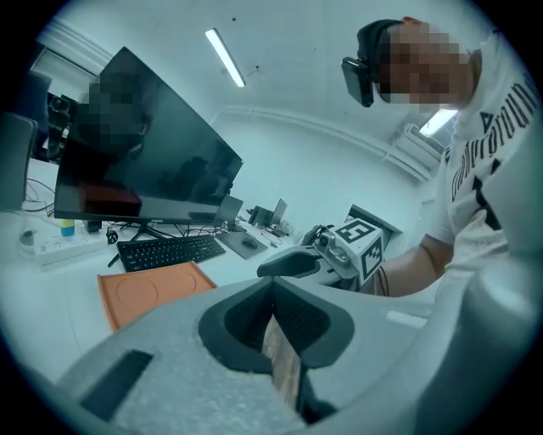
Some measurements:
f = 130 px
Which is further off, the surface at column 174, row 240 or the surface at column 267, row 98?
1: the surface at column 174, row 240
2: the surface at column 267, row 98
Answer: 2
Depth to the surface at column 226, row 180, please.
1: 2.09 meters
2: 1.12 meters
3: 0.60 meters
Answer: 3
For the surface at column 360, row 207 and the surface at column 280, row 104, which is farther from the camera?
1: the surface at column 360, row 207
2: the surface at column 280, row 104
Answer: 2
Along the viewing direction, how far away is the surface at column 316, row 154?
1: 2.39 meters
2: 1.18 meters
Answer: 1
Please tell me the depth of the surface at column 289, row 142 as seen from the camera.
1: 5.50 meters
2: 0.56 meters
3: 1.19 meters
4: 2.56 meters
Answer: 4
